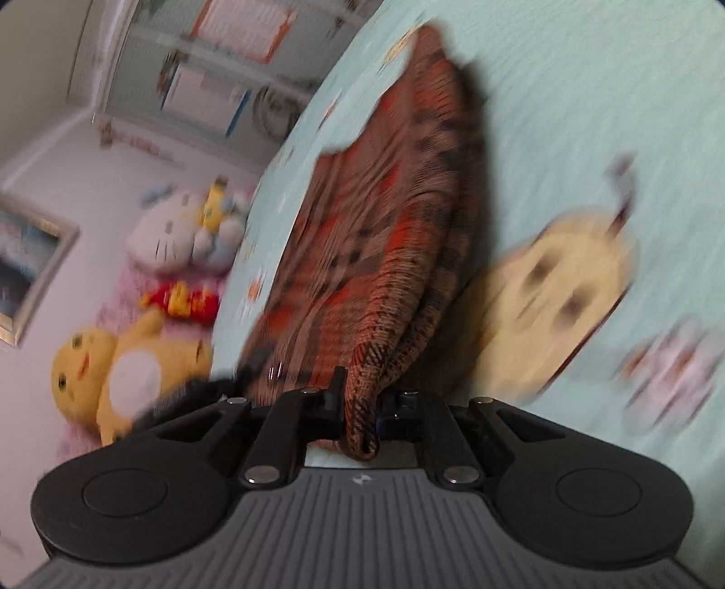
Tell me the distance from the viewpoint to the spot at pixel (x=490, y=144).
About 19.3 cm.
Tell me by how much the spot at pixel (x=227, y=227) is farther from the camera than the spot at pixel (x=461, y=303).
115.8 cm farther.
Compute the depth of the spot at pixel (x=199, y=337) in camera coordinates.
126.4 cm.
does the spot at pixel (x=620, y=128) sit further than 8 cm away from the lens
Yes
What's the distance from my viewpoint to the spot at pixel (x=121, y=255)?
The camera is 142.6 cm from the spot at pixel (x=121, y=255).
